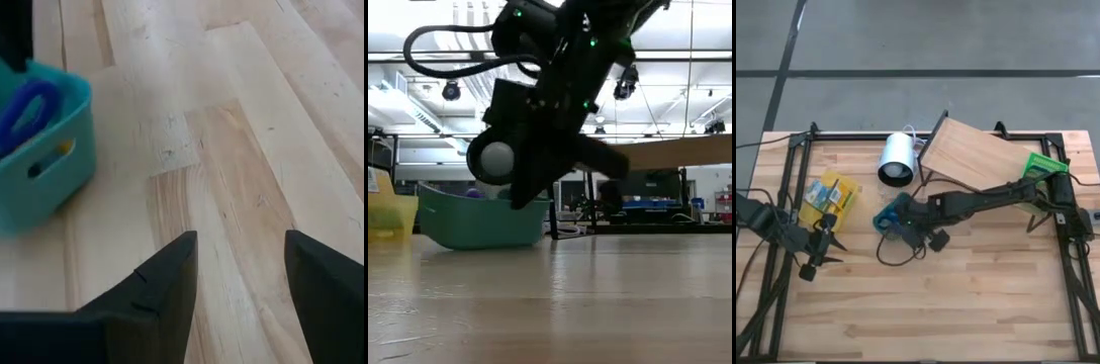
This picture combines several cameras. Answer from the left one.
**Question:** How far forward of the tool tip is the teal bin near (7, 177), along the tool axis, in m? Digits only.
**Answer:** 0.05

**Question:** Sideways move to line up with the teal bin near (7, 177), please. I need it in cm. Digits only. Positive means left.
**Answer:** +11

